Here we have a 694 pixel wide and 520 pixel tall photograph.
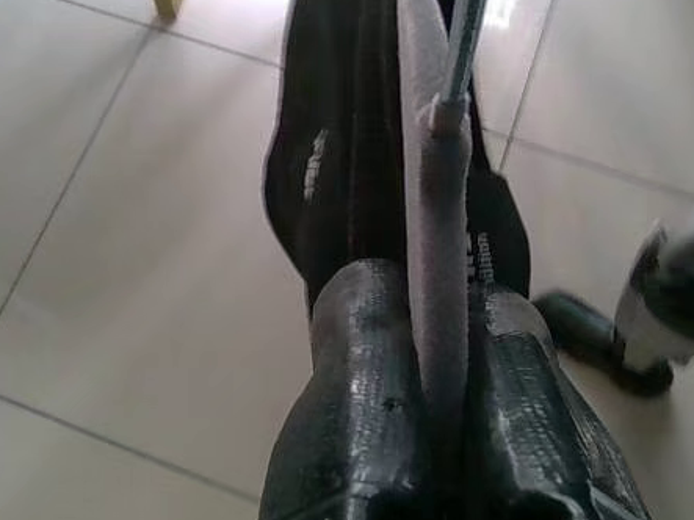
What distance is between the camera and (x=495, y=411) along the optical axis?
0.206 feet

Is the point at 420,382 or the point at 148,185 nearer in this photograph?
the point at 420,382

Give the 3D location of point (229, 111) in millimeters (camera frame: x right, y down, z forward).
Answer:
(-161, -203, 866)

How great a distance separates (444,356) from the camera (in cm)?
7.0

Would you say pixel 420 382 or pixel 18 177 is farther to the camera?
pixel 18 177

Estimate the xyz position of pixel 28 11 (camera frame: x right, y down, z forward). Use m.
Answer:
(-0.464, -0.363, 0.920)

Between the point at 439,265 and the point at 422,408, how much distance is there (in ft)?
0.052

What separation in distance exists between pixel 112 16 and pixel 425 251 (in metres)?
0.970

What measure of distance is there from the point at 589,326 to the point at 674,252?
296 mm

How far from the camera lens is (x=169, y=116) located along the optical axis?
0.868 m

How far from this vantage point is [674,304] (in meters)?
0.483

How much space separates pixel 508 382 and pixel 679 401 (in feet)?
2.705

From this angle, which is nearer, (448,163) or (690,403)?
(448,163)

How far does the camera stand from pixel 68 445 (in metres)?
0.756

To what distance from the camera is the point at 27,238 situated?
84.7 centimetres

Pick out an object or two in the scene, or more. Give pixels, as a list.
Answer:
- grey hanger (428, 226)

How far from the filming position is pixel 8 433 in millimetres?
765

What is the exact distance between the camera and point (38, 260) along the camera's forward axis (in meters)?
0.835
